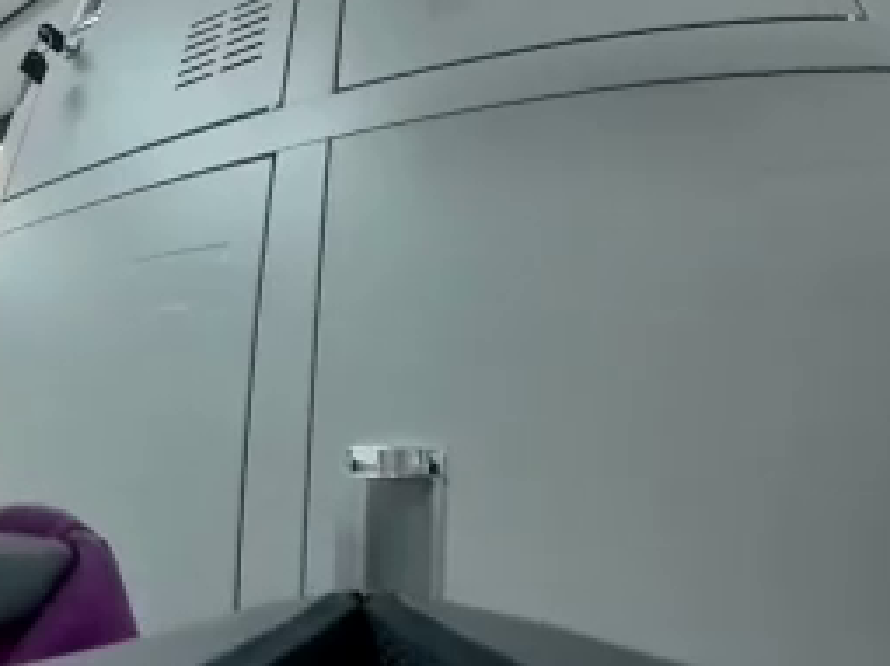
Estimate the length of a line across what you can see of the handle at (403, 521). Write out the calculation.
Physical size ≈ 3.7 cm
Edge pixels: (345, 520), (443, 523)
Apparent size = √((443 − 345)² + (523 − 520)²) = 98 px
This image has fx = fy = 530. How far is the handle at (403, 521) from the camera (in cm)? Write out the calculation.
Depth = focal length × physical size / apparent size = 530 × 3.7 / 98 = 20.0 cm
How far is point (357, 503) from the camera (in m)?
0.195
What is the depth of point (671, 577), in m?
0.150
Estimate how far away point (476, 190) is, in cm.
21.4
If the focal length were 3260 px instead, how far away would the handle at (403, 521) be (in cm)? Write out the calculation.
Depth = focal length × physical size / apparent size = 3260 × 3.7 / 98 = 123.1 cm
